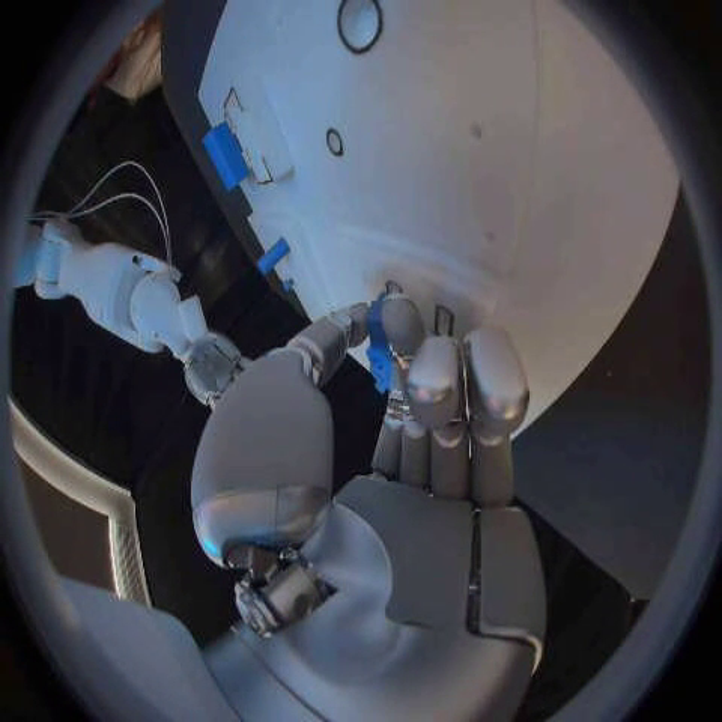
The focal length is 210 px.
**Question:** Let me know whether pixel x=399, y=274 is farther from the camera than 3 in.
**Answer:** Yes.

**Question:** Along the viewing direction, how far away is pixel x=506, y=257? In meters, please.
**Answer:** I'd estimate 0.063 m.

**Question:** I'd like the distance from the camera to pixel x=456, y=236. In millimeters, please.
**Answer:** Pixel x=456, y=236 sits about 74 mm away.

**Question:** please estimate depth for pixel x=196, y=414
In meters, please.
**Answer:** It's roughly 0.841 m from the lens.

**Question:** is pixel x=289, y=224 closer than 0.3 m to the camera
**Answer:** Yes.

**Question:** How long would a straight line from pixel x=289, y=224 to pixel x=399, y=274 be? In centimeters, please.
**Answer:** I get 13.0 cm.

